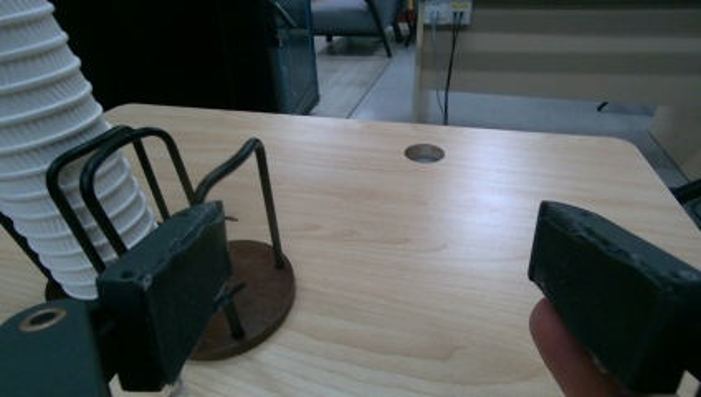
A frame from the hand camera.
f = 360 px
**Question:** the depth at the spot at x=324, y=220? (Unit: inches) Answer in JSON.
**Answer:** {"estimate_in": 14}

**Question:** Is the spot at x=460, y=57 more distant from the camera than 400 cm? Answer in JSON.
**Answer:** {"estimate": false}

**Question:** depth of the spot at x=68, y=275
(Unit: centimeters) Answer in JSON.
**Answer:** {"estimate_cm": 25}

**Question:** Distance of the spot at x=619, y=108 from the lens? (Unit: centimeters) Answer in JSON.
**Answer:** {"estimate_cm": 210}

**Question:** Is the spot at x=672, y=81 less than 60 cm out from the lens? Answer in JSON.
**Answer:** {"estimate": false}

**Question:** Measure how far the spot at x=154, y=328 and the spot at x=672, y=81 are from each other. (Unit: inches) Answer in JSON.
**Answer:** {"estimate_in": 70}

